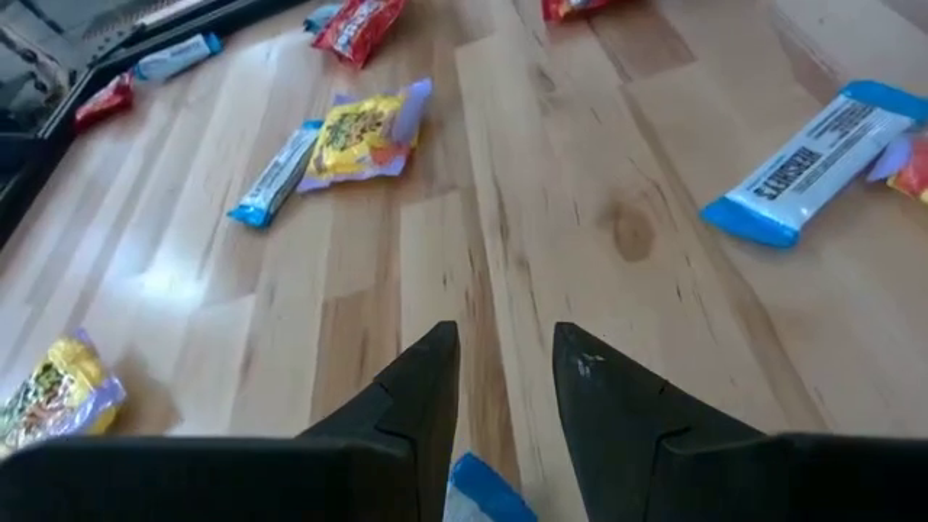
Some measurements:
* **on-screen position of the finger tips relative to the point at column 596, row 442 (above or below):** Above.
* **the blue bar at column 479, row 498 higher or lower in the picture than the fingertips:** Lower.
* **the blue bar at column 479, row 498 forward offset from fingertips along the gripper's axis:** 2 centimeters.
